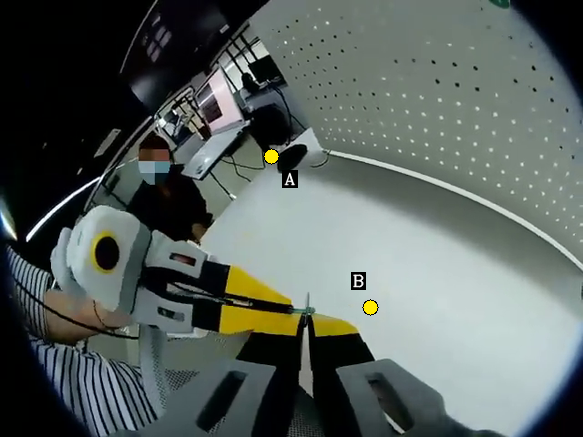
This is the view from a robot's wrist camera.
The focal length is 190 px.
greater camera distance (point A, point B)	point A
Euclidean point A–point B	30.9 inches
